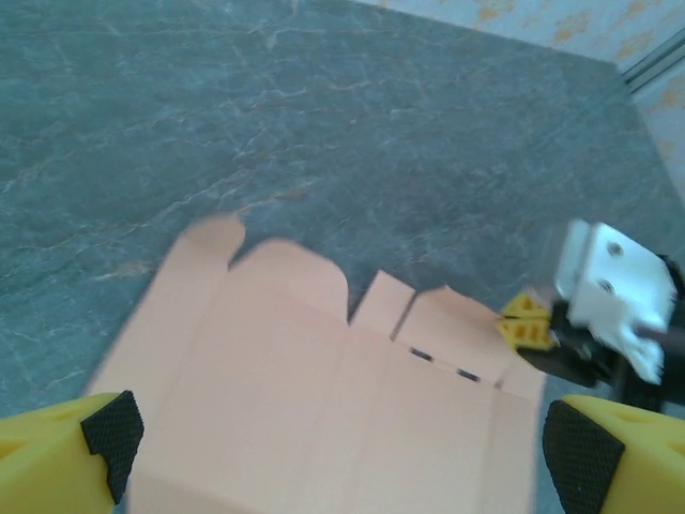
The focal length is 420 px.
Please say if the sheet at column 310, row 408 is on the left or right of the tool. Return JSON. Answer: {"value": "left"}
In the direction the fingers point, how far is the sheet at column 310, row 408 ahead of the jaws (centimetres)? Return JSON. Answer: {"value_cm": 15.2}
